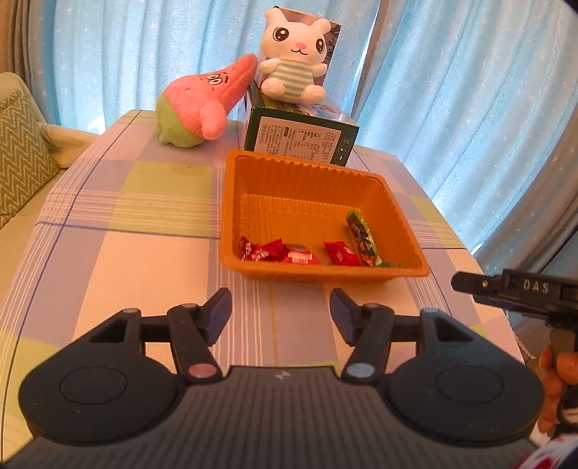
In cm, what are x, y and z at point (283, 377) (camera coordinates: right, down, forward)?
(0.0, 3.6, 5.8)

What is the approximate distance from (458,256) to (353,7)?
2.092ft

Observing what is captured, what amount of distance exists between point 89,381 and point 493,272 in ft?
4.875

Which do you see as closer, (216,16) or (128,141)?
(128,141)

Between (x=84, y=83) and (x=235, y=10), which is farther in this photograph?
(x=84, y=83)

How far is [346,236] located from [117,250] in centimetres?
33.5

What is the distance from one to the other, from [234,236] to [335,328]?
159 millimetres

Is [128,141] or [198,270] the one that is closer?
[198,270]

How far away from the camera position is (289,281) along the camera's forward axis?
33.3cm

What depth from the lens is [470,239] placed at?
35.95 inches

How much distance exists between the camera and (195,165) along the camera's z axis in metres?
0.464

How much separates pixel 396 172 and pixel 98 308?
0.713m

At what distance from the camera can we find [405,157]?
2.672 ft

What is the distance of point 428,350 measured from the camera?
63 millimetres

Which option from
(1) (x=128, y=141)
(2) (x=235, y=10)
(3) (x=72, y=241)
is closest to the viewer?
(3) (x=72, y=241)

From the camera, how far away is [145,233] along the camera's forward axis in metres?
0.328

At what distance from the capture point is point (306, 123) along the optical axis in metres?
0.445

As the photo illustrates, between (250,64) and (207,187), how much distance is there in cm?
27.6

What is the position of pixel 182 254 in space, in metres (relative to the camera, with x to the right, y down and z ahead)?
(-0.126, 0.032, 0.323)

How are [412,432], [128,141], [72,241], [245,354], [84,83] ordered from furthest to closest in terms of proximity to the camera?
[84,83] → [128,141] → [72,241] → [245,354] → [412,432]

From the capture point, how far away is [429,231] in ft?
1.655

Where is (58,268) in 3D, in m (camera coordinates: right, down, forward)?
(-0.279, 0.050, 0.246)

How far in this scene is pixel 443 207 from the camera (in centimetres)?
91.9
